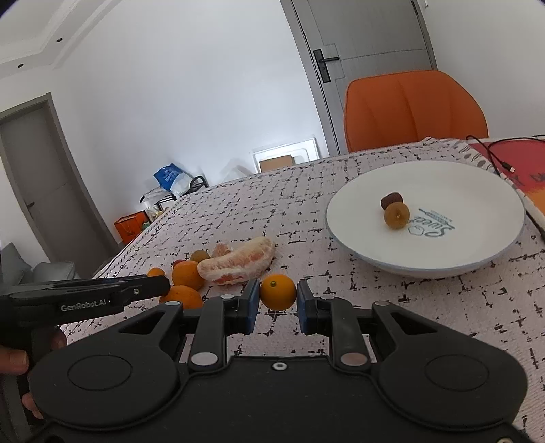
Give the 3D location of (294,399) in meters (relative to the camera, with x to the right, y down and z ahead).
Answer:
(0.003, 0.036, 0.044)

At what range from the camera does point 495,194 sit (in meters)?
0.20

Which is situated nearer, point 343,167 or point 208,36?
point 343,167

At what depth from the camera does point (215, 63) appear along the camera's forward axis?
4.900 ft

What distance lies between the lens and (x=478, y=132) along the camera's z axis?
54.6 centimetres

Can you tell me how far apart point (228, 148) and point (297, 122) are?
55.9cm

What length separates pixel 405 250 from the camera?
0.21 m

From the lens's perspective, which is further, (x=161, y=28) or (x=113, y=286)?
(x=161, y=28)

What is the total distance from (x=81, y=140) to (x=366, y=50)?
2731mm

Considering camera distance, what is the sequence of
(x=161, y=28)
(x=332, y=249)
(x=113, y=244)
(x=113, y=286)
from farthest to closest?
(x=113, y=244)
(x=161, y=28)
(x=332, y=249)
(x=113, y=286)

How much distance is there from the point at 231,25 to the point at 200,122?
2.558 ft

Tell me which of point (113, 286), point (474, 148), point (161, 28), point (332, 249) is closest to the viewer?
point (113, 286)

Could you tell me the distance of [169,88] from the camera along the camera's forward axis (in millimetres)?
1638

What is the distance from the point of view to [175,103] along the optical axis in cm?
169.7

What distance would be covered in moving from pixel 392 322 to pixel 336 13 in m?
1.78

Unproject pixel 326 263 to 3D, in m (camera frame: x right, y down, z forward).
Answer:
(0.045, 0.037, 0.242)

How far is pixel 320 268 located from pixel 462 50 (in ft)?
4.58

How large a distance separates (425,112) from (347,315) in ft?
2.63

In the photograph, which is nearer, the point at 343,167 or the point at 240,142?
the point at 343,167

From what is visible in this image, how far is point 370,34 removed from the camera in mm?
1193

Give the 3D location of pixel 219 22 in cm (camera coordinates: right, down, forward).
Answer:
(-41.7, -140.8, 131.6)

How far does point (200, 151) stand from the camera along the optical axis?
1.88m

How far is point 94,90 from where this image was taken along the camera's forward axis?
1693 mm
